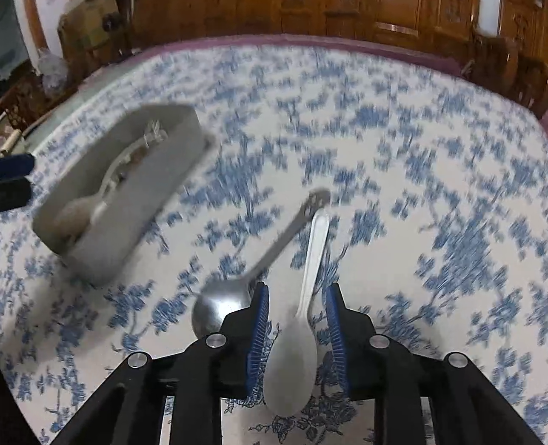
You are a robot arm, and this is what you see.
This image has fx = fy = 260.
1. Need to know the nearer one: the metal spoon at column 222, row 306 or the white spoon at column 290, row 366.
the white spoon
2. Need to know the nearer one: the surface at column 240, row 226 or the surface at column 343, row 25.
the surface at column 240, row 226
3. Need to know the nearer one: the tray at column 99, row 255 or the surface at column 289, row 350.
the surface at column 289, row 350
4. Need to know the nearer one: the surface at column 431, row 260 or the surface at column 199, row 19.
the surface at column 431, row 260
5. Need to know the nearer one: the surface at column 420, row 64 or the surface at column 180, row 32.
the surface at column 420, row 64
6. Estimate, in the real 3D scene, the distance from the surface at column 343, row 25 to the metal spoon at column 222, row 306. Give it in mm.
approximately 1229 millimetres
